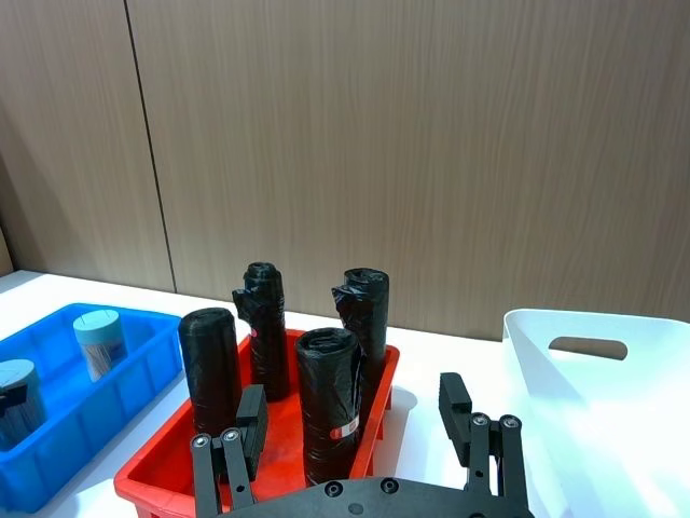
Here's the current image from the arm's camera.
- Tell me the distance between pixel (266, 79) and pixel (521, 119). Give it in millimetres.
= 332
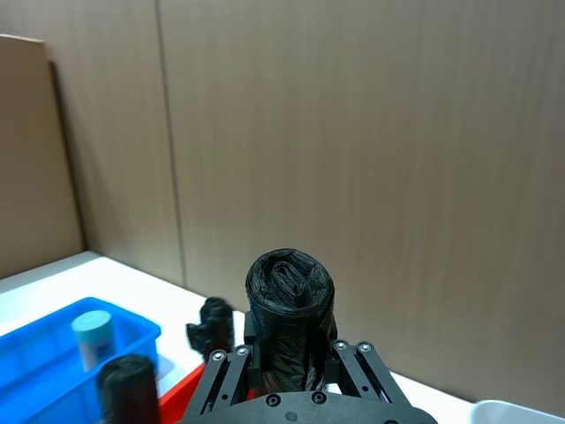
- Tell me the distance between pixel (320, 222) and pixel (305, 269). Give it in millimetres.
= 364
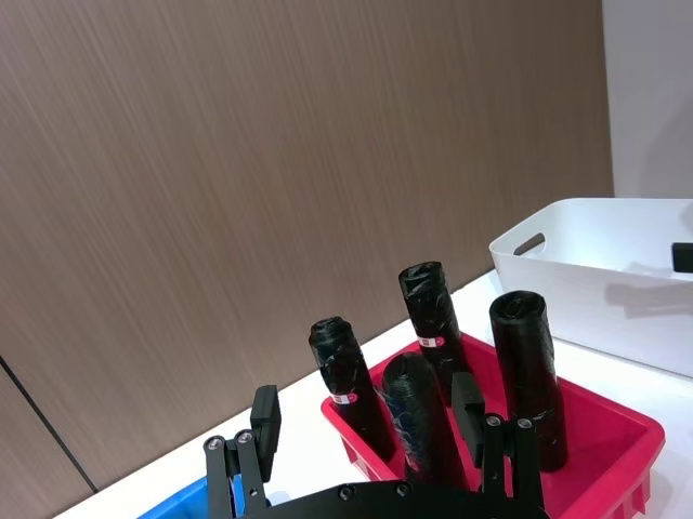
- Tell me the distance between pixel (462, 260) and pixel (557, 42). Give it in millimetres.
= 394
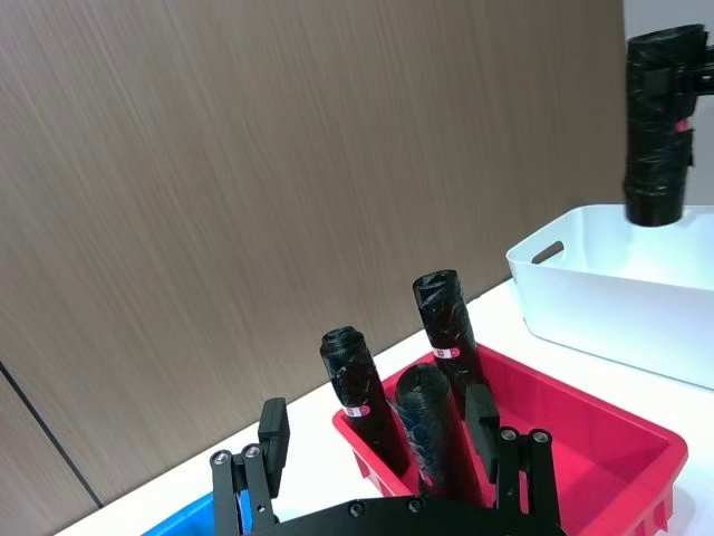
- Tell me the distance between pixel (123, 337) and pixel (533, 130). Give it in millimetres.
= 652
